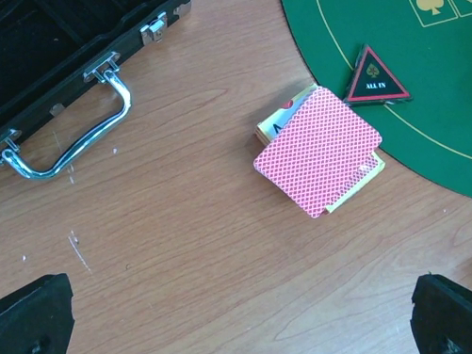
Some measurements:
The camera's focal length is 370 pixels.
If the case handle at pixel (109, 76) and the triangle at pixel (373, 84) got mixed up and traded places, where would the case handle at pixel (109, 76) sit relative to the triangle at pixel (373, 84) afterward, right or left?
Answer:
right
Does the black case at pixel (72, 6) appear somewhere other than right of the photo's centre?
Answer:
yes
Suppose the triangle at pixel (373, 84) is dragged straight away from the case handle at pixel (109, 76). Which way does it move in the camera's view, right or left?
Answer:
right
